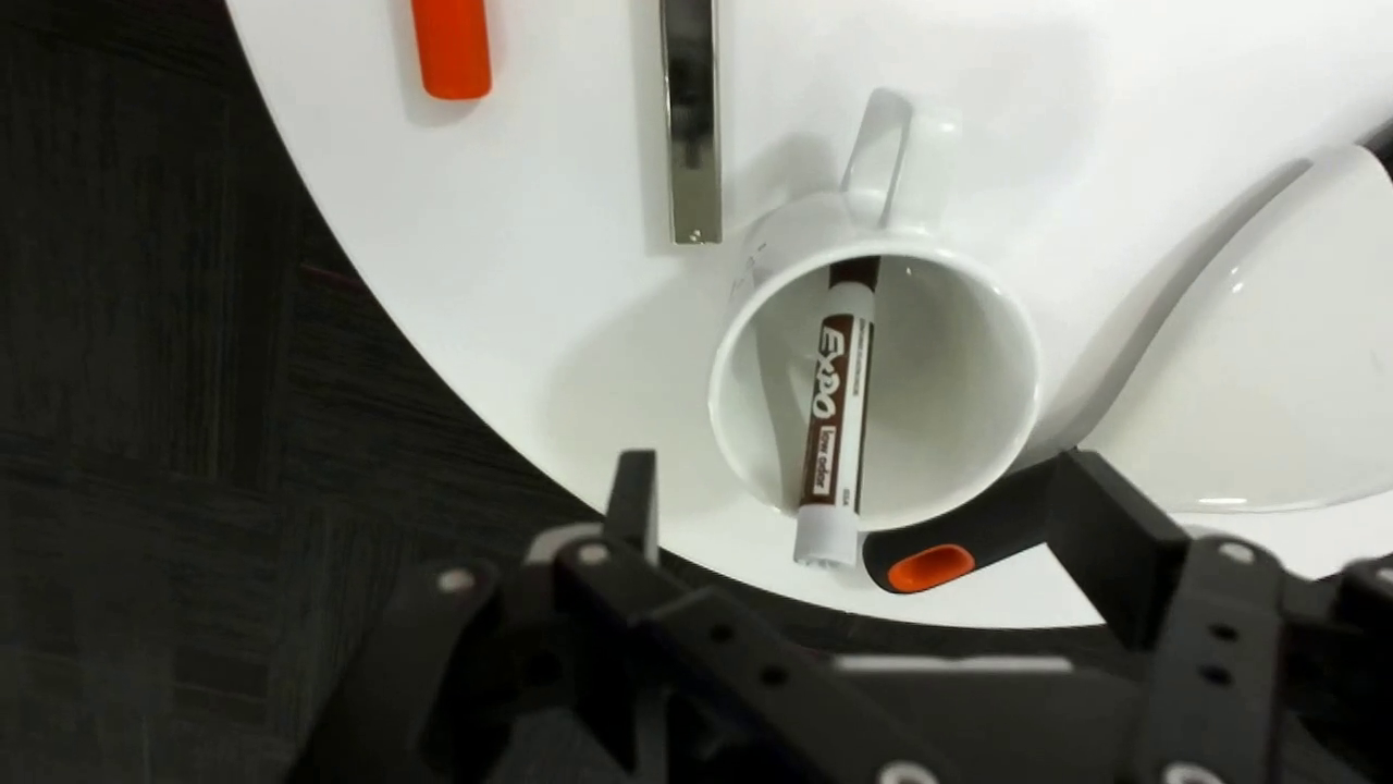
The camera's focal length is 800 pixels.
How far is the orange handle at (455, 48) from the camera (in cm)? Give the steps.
Real span ≈ 2.2 cm
Endpoints: (417, 53), (489, 45)
Apparent span = √((489 − 417)² + (53 − 45)²) = 72 px
Distance from the camera = focal length × real span ÷ apparent span = 800 × 2.2 ÷ 72 = 24.4 cm
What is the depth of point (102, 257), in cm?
106.6
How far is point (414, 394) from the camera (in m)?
1.157
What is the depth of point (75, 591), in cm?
136.9
